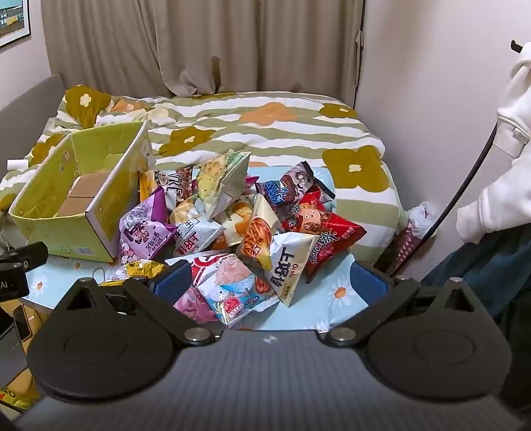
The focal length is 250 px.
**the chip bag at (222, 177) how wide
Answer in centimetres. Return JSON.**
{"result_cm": 8.2}

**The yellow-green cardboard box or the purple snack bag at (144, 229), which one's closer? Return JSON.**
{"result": "purple snack bag"}

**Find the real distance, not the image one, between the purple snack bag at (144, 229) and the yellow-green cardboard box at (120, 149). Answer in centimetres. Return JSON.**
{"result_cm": 31.5}

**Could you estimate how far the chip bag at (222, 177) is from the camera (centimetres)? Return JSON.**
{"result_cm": 37.3}

